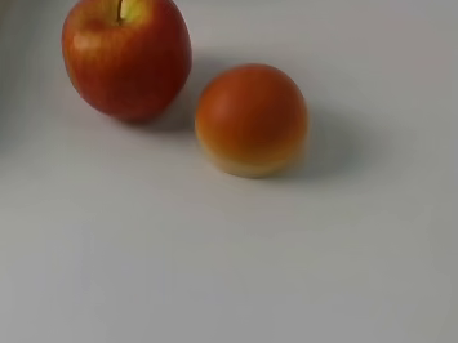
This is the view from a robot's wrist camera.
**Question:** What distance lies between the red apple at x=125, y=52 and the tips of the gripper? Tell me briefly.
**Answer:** Distance from the claw tips to the red apple at x=125, y=52 is estimated at 34.4 centimeters.

